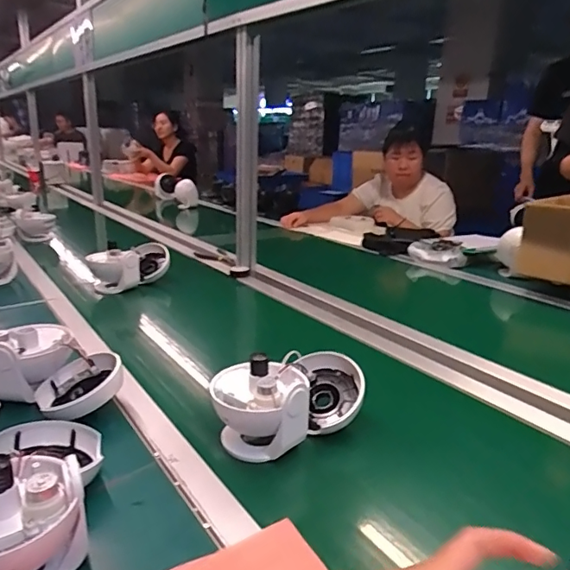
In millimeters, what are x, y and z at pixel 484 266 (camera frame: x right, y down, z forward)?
(570, -53, 1420)

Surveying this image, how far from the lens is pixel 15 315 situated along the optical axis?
1028 mm

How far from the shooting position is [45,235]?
65.81 inches

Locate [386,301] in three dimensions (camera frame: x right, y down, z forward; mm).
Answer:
(416, 69, 2043)

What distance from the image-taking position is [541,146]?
2.07 meters

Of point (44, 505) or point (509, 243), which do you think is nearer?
point (44, 505)

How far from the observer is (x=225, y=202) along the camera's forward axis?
233.6 cm

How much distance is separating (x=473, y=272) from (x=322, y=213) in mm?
853

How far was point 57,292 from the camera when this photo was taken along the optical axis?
1118 millimetres

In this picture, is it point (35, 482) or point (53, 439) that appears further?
point (53, 439)

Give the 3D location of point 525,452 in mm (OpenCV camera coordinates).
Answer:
(363, 254, 752)

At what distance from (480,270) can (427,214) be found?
0.63 m

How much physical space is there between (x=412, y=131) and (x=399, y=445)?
1363mm

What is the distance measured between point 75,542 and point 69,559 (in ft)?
0.05

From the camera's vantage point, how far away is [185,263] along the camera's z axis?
1.34 meters

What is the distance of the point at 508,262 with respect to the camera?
4.460 ft

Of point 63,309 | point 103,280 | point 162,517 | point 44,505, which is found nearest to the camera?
point 44,505

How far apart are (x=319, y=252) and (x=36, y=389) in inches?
50.78

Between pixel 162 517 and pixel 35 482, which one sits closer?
pixel 35 482

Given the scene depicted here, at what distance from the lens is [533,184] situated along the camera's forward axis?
2.10 metres

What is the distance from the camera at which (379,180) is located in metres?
2.09

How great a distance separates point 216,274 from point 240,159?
302 millimetres

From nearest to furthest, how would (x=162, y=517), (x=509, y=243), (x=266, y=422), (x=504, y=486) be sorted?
(x=162, y=517) < (x=266, y=422) < (x=504, y=486) < (x=509, y=243)
